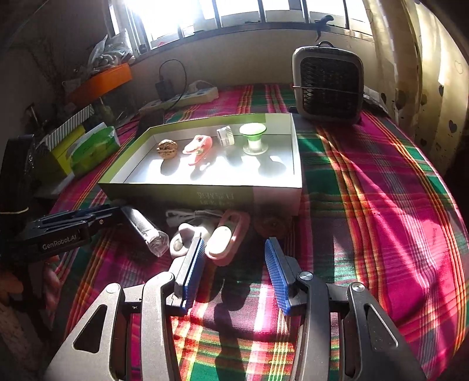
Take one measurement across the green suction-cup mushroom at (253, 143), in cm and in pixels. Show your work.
Actual size ≈ 4.3 cm
Endpoints: (252, 122), (255, 155)
Size in the image = sqrt((255 - 252)^2 + (155 - 122)^2) = 33 px
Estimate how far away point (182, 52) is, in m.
0.450
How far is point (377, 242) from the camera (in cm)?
11.7
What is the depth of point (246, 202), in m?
0.151
